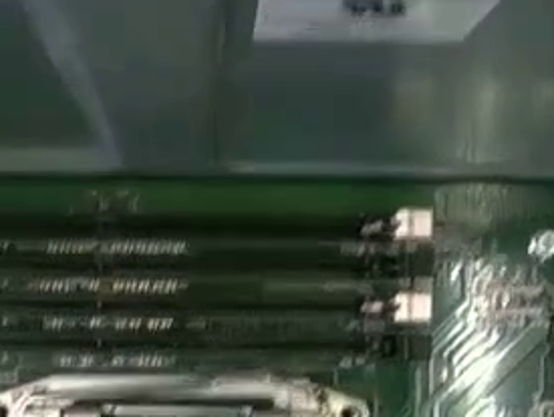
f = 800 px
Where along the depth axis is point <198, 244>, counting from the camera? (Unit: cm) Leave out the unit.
21.2

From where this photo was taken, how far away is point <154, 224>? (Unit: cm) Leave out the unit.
21.2

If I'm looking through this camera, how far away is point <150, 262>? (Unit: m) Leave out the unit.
0.210

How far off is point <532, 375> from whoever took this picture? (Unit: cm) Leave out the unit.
21.9

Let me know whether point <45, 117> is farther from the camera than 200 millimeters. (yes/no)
No

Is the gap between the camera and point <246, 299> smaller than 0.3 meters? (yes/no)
Yes

